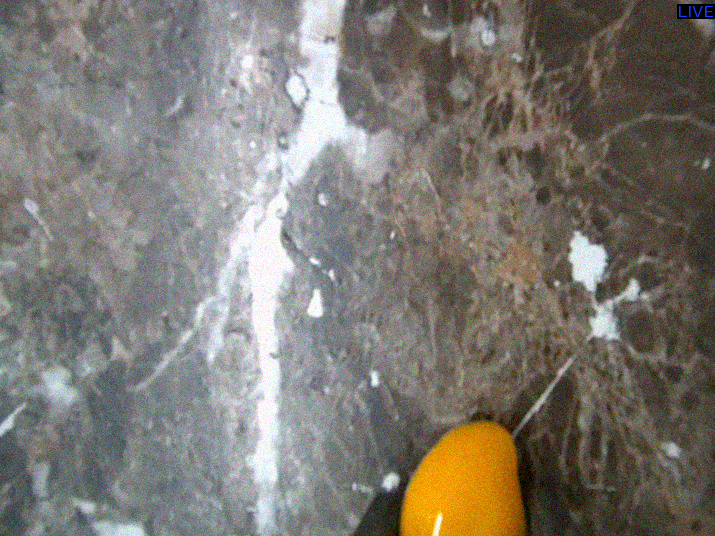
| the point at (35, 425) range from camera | 123 mm |
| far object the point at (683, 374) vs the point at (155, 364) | the point at (155, 364) |
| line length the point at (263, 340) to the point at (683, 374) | 89 mm |
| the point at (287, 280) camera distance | 104 mm |
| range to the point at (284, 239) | 103 mm |
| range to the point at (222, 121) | 105 mm |
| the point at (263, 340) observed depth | 107 mm |
